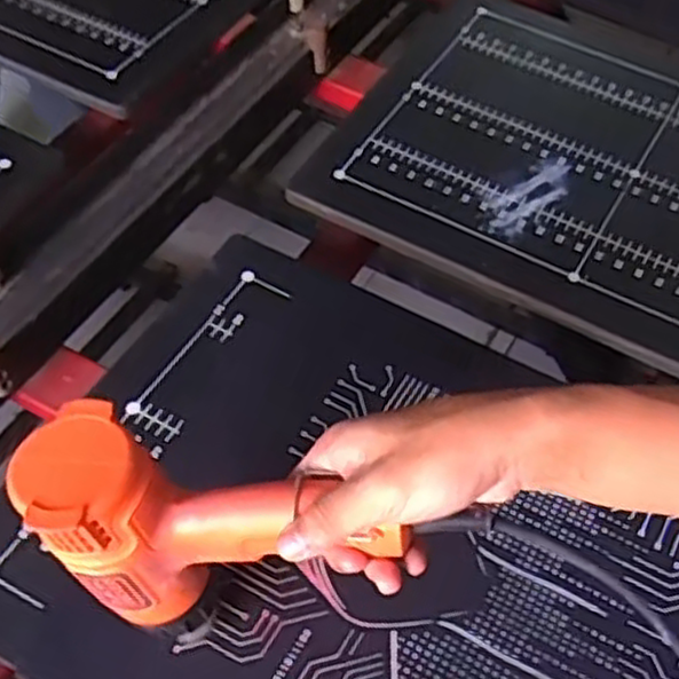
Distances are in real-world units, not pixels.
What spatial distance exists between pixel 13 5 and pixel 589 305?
75.3cm

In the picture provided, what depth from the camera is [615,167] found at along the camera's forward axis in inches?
33.94

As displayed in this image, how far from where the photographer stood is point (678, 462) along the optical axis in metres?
0.382

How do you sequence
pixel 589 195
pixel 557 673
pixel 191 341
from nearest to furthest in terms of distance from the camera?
pixel 557 673
pixel 191 341
pixel 589 195

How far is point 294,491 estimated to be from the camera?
40.2 centimetres

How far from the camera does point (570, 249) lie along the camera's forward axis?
0.793 m

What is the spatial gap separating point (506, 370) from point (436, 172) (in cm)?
25.0

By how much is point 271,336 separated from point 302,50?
0.353 m

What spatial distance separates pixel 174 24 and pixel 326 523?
806mm

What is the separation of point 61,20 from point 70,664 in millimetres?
754

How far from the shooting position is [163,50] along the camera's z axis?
982 mm

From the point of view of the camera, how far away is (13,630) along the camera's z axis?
22.37 inches

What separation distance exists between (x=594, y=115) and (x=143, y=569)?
73.6 cm

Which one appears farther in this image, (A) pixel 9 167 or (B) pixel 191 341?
(A) pixel 9 167

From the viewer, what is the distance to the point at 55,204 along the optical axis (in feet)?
2.829

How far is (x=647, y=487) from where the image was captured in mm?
395

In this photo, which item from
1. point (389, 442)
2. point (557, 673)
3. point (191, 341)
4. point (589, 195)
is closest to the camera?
point (389, 442)

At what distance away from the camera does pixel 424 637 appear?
56.4 cm

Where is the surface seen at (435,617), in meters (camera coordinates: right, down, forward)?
(0.069, 0.199, 0.571)

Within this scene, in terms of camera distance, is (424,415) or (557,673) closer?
(424,415)

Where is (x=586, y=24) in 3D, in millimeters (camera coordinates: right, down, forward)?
(313, -389, 1055)

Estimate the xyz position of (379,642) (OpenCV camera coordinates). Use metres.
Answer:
(0.029, 0.213, 0.563)
